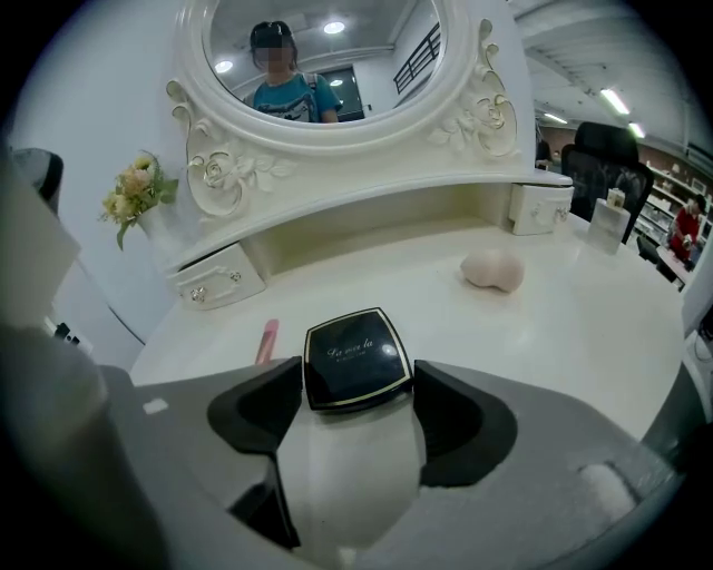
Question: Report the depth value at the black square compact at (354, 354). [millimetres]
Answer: 103

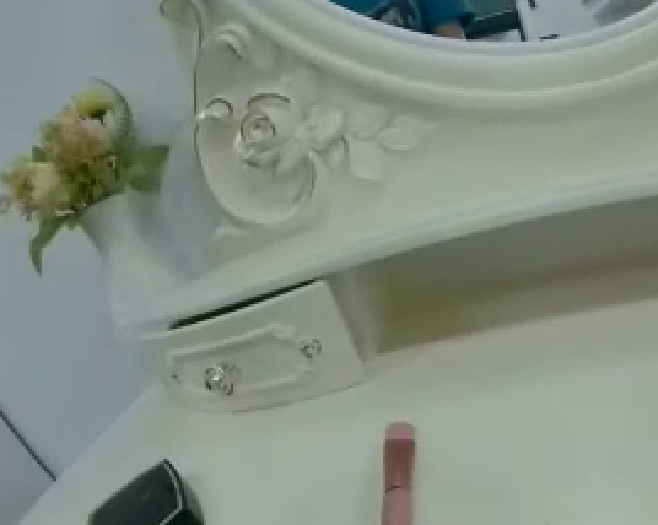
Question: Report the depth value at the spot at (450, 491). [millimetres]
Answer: 128

